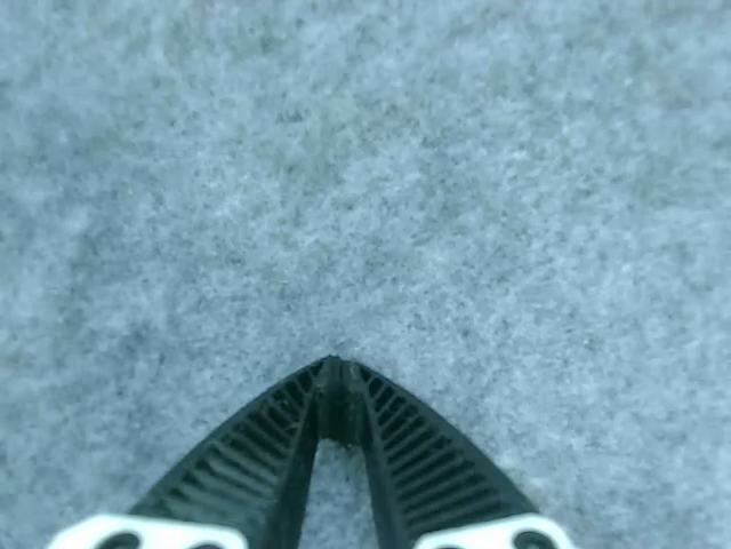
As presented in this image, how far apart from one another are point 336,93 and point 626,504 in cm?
11.1

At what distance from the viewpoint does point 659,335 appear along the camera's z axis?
110 mm

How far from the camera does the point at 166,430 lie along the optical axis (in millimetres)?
124

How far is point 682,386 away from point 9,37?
17.2cm

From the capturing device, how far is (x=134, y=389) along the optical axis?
0.124 m

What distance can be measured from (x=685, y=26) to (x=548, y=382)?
78 mm

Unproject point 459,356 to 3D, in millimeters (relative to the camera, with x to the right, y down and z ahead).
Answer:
(19, 18, 116)

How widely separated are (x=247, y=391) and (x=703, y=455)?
0.334ft

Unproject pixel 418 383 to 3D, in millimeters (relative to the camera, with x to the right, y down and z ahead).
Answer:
(9, 25, 117)

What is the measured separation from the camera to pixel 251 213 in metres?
0.118

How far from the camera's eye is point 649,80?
105 mm

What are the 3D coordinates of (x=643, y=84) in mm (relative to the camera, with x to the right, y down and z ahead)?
(54, -39, 106)

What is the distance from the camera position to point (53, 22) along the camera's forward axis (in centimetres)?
11.9

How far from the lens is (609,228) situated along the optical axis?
11.0 centimetres

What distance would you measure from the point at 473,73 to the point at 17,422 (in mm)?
137

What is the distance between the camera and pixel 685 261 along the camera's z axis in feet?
0.356

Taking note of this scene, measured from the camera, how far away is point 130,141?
11.9 cm
